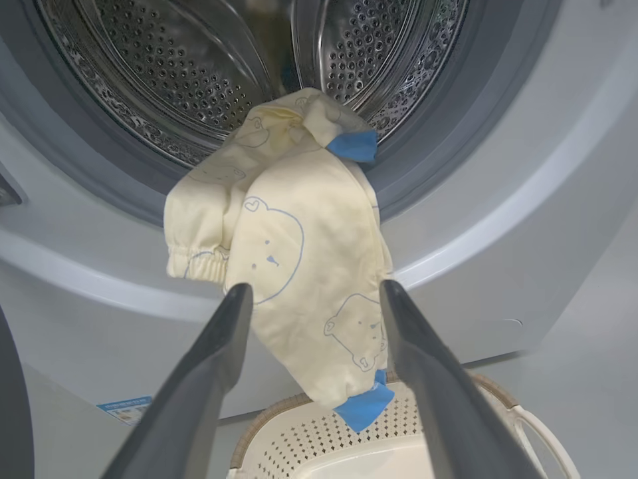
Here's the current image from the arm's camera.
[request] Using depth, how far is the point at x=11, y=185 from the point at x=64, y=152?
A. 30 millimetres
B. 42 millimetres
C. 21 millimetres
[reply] B
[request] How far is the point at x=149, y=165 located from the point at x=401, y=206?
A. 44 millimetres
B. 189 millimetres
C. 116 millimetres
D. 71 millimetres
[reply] B
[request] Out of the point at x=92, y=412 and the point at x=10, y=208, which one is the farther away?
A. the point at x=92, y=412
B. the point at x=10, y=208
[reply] A
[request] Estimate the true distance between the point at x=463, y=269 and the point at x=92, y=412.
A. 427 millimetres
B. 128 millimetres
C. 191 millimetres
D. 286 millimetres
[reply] A
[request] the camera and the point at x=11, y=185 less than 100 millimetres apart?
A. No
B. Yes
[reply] A
